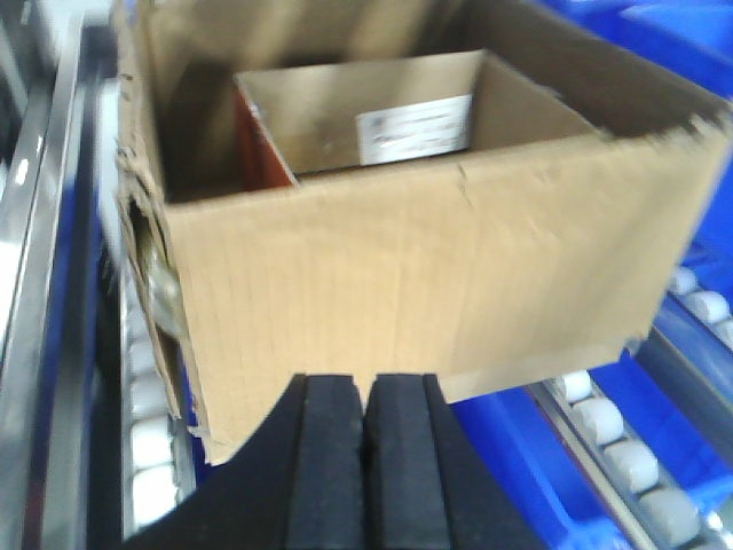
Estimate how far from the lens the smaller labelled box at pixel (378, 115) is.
Its depth is about 468 mm.
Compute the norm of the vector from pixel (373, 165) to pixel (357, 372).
~247 mm
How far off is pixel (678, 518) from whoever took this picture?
Roughly 346 mm.
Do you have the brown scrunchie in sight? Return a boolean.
false
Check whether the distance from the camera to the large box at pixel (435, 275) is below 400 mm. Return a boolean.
true
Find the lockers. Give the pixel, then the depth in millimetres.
I can't spot any lockers.
